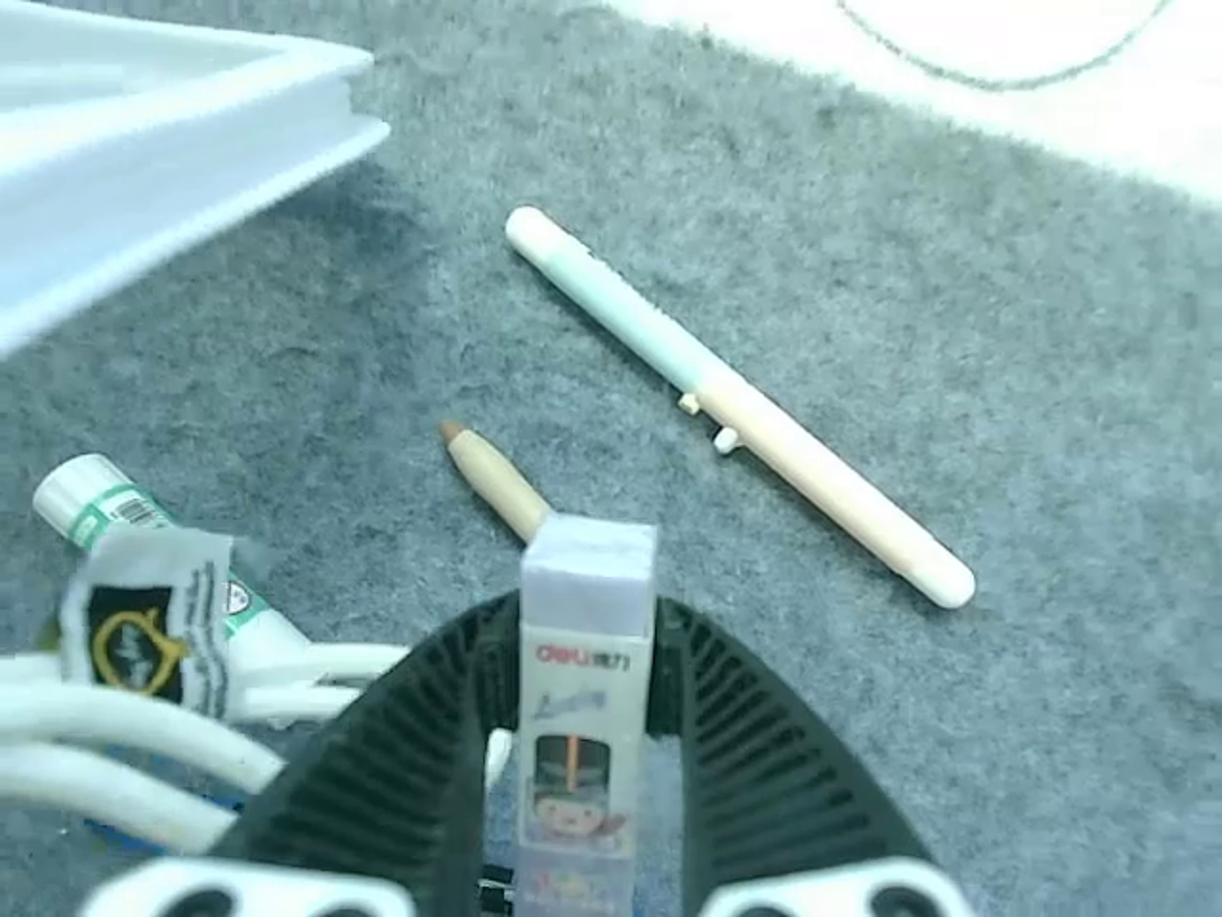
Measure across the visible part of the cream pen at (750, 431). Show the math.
Physical size ≈ 14.2 cm
Opposite edges: (506, 229), (961, 605)
Apparent size = √((961 − 506)² + (605 − 229)²) = 590 px
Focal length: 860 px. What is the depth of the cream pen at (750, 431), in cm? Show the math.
Distance from the camera = focal length × physical size ÷ apparent size = 860 × 14.2 ÷ 590 = 20.7 cm
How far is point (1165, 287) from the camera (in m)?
0.209
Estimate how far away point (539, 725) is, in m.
0.116
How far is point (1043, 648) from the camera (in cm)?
20.4
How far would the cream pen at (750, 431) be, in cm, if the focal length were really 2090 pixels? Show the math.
Distance from the camera = focal length × physical size ÷ apparent size = 2090 × 14.2 ÷ 590 = 50.3 cm
